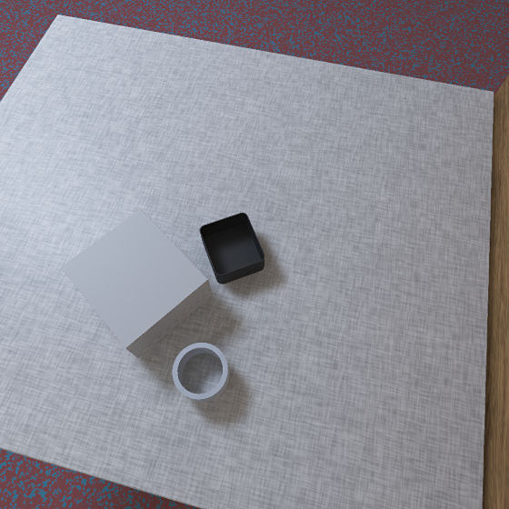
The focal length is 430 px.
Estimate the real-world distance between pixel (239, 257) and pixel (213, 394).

approximately 27.3 cm

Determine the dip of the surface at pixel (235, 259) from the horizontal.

approximately 0 deg

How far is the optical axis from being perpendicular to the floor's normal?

approximately 66 deg

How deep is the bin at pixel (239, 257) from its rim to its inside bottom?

approximately 4.6 cm

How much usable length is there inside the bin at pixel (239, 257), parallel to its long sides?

approximately 10.9 cm

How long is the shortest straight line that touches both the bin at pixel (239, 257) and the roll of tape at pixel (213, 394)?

approximately 12.7 cm

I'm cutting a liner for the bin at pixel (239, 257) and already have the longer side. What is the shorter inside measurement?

approximately 9.6 cm

